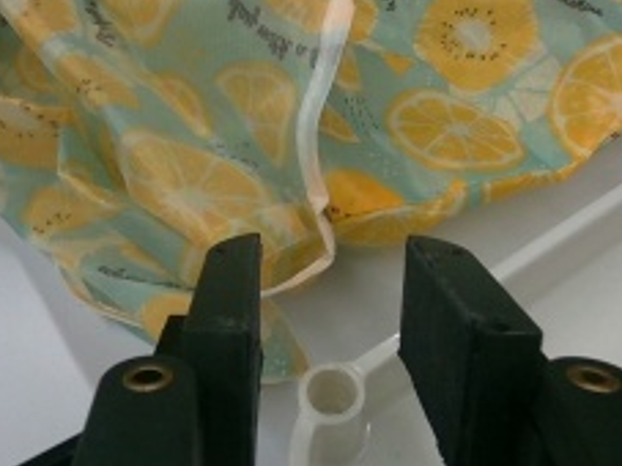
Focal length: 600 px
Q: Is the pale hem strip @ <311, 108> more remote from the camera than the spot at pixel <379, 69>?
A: no
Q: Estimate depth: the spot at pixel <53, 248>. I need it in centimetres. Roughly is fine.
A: 19
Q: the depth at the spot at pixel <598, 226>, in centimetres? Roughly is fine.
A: 19
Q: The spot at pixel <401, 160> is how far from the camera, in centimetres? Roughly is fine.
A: 19
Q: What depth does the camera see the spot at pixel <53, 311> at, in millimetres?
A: 201
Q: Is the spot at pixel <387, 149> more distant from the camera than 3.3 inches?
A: yes
